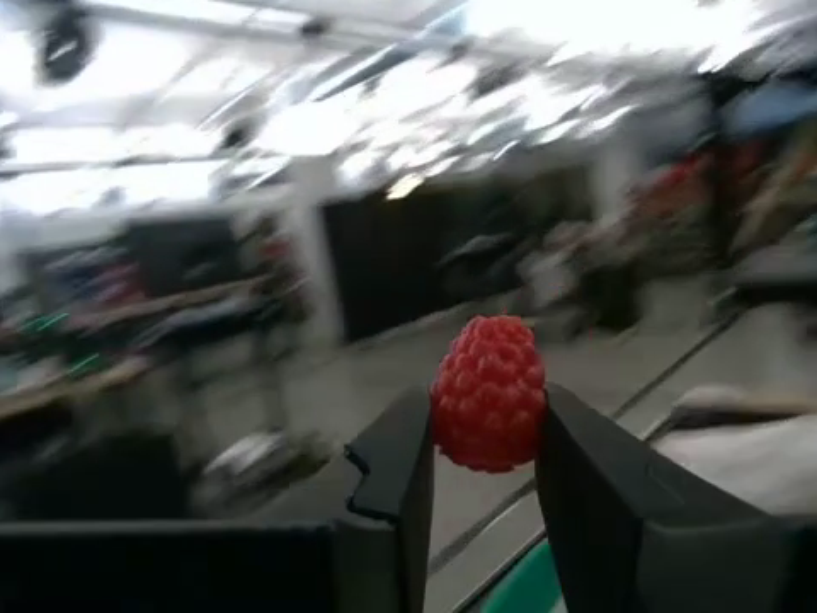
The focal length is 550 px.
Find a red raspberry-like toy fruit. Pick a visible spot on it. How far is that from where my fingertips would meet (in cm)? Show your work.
Where the fingertips would meet: pixel (481, 408), depth: about 11.0 cm
Red raspberry-like toy fruit: pixel (491, 377), depth: about 9.5 cm
Forward = object depth - fingertip depth = 9.5 - 11.0 = -1.5 cm
Right of the fingertips: about 0.0 cm
Down from the fingertips: about -0.8 cm
Distance = sqrt(forward^2 + right^2 + down^2) = sqrt((-1.5)^2 + 0.0^2 + (-0.8)^2) = 1.7 cm
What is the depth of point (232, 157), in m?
4.177
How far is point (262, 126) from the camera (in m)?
4.261
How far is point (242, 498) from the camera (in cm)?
266.0
